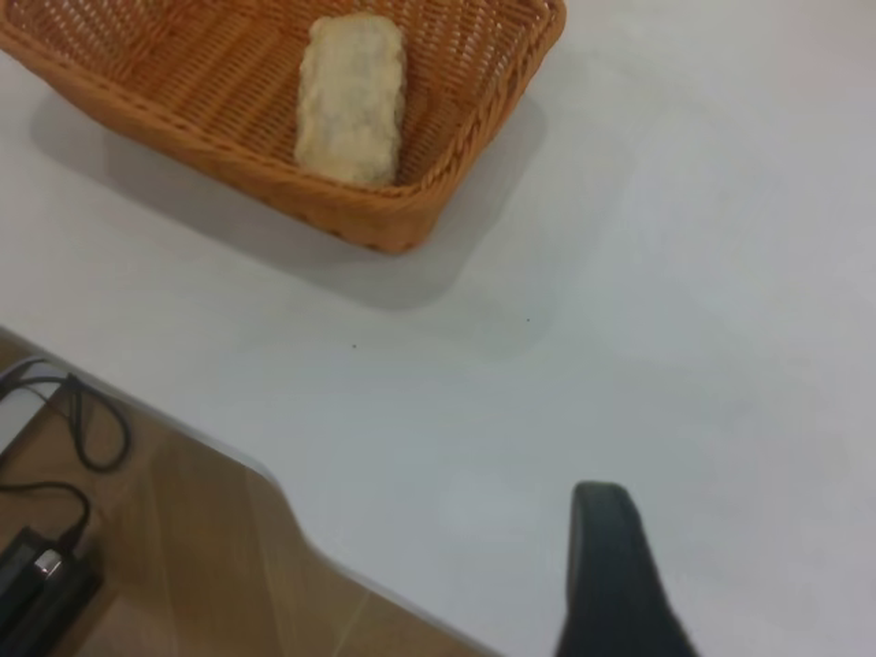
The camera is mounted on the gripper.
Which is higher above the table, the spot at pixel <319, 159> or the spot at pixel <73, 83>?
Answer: the spot at pixel <73, 83>
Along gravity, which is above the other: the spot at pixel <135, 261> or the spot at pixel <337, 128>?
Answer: the spot at pixel <337, 128>
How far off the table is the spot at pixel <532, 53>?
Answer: 0.091 meters
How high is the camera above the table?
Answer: 0.412 meters
